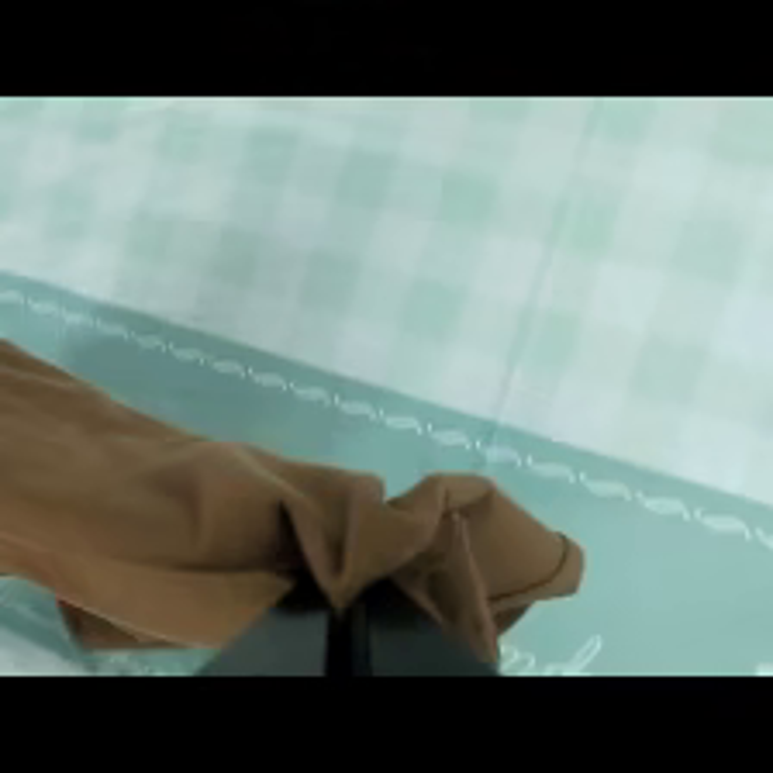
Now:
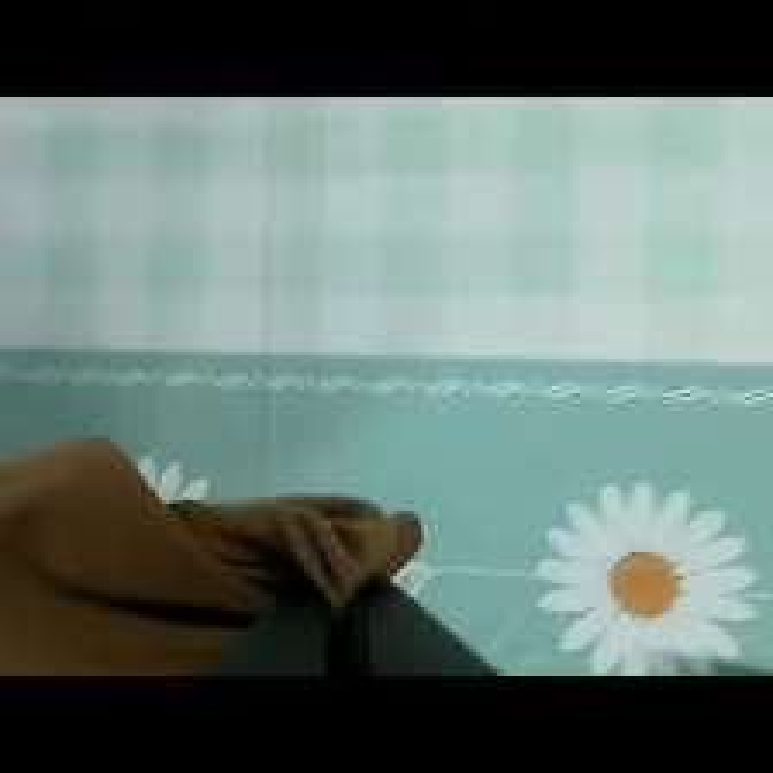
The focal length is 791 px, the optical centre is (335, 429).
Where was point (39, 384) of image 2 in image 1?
[270, 367]
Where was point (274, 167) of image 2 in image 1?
[558, 226]
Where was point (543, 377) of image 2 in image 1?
out of view
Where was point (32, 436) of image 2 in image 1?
[249, 413]
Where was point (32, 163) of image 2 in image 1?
[325, 163]
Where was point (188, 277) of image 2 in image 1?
[440, 308]
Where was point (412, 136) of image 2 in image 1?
[710, 232]
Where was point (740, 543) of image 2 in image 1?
out of view
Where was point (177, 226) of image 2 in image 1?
[445, 256]
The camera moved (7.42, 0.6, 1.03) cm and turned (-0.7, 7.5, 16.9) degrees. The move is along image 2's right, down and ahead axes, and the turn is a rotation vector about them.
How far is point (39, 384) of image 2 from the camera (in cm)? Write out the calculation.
In image 1: (270, 367)
Lens distortion: small
Without the rotation = (270, 367) rotated by (0.7, -7.5, -16.9) degrees = (148, 393)
Parallax in x = 148 - 39 = 109 px
Pixels from centre = 148 - 335 = -187 px
Depth = (focal length * move right - pixels from centre * move ahead) / parallax = (791 * 7.42 - (-187) * 1.03) / 109 = (5869.22 - (-192.61)) / 109 = 6061.83 / 109 = 55.6 cm
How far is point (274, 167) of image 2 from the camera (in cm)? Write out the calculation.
In image 1: (558, 226)
Lens distortion: small
Without the rotation = (558, 226) rotated by (0.7, -7.5, -16.9) degrees = (384, 180)
Parallax in x = 384 - 274 = 110 px
Pixels from centre = 384 - 335 = 49 px
Depth = (focal length * move right - pixels from centre * move ahead) / parallax = (791 * 7.42 - 49 * 1.03) / 110 = (5869.22 - 50.47) / 110 = 5818.75 / 110 = 52.9 cm
